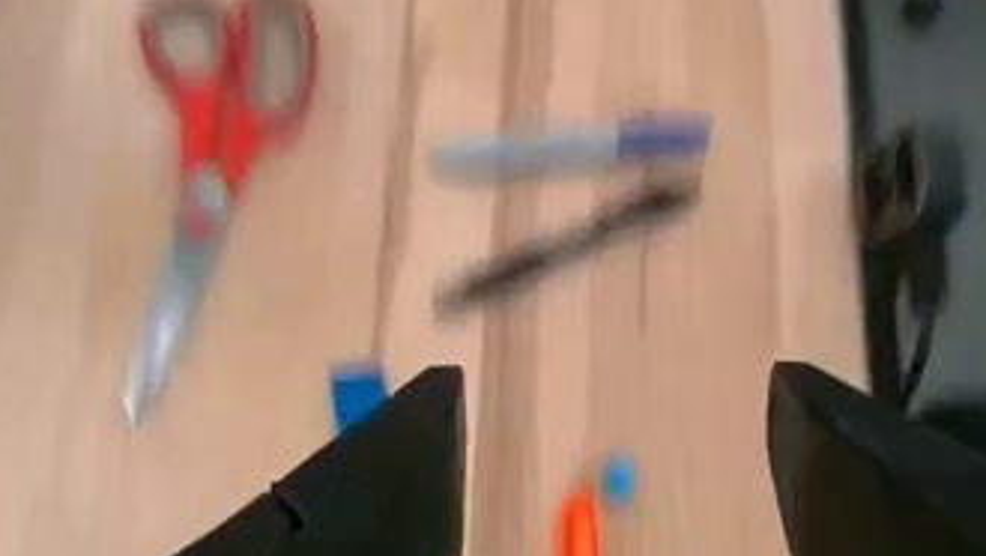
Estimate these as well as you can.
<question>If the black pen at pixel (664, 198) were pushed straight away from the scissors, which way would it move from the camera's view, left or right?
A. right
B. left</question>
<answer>A. right</answer>
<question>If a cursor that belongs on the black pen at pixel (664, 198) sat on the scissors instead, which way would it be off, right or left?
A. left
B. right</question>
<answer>A. left</answer>
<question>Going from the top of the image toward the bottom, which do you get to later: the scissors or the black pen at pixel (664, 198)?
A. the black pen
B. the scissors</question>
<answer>A. the black pen</answer>
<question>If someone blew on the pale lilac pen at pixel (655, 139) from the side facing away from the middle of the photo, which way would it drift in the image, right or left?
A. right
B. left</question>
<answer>B. left</answer>
